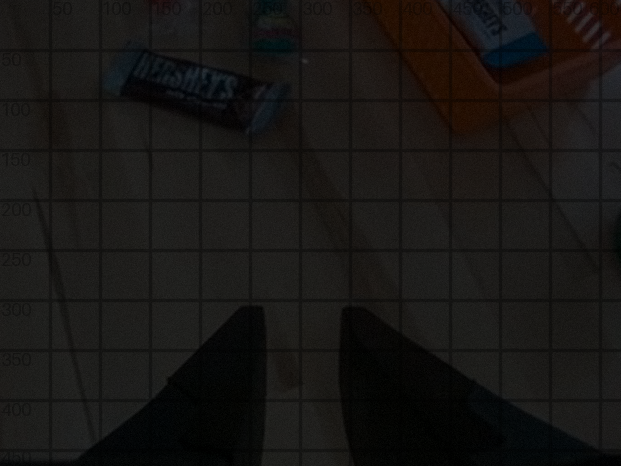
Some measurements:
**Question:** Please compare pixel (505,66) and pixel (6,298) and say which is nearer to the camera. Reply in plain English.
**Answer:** Between pixel (505,66) and pixel (6,298), the lens is nearest to pixel (6,298).

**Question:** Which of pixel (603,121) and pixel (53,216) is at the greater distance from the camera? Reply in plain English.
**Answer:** Of the pair pixel (603,121) and pixel (53,216), the one farther out is pixel (603,121).

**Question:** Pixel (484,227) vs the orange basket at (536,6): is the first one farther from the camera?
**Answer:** Nope.

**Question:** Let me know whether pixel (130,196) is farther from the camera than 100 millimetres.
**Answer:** Yep.

